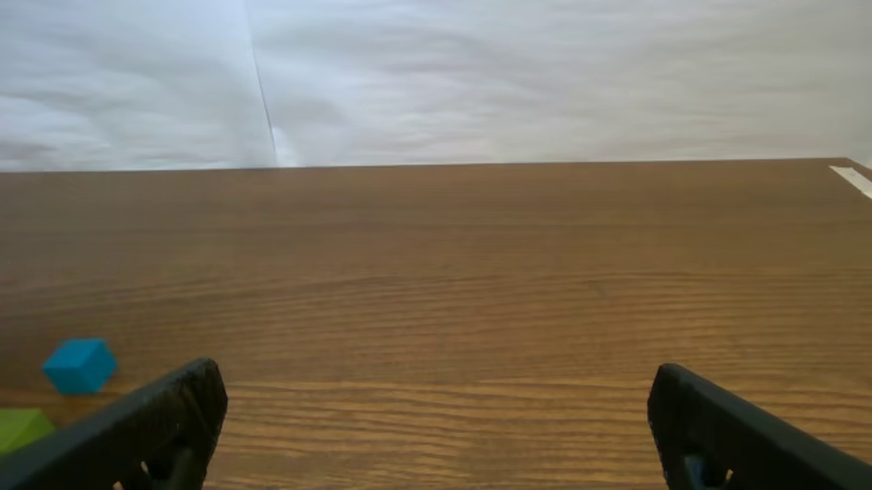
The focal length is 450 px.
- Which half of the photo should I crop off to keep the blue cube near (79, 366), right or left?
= right
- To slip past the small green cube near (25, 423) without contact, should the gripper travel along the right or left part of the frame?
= right
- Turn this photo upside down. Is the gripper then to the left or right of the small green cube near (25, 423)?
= left
